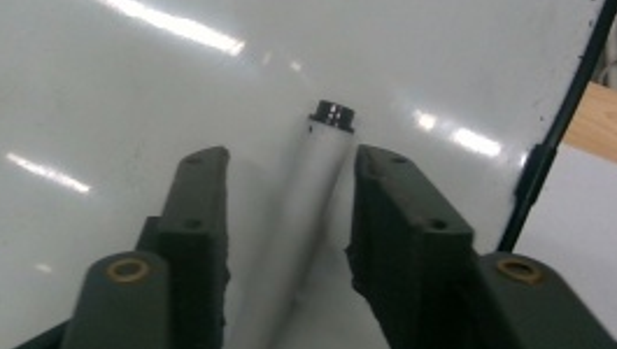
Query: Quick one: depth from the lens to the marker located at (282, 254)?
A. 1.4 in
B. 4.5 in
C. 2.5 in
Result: B.
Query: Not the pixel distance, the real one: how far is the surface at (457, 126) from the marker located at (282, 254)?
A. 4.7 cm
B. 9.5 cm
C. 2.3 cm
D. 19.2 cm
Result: A.
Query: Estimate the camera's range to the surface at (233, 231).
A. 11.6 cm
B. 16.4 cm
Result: A.
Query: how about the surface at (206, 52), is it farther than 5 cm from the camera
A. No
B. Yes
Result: B.
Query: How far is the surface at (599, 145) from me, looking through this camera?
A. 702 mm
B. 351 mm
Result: B.
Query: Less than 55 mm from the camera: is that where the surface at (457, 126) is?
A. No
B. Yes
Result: A.
